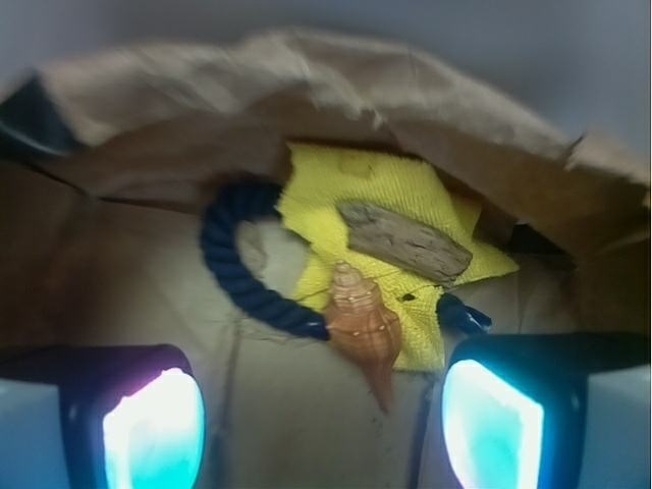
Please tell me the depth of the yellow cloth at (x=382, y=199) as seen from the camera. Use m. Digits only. 0.154
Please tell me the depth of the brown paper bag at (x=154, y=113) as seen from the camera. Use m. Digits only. 0.092
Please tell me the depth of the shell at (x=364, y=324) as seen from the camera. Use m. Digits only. 0.146
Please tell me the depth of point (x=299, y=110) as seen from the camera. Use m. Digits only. 0.115
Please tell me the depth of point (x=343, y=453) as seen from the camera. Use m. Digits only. 0.165
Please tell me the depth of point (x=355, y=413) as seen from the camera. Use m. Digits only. 0.169
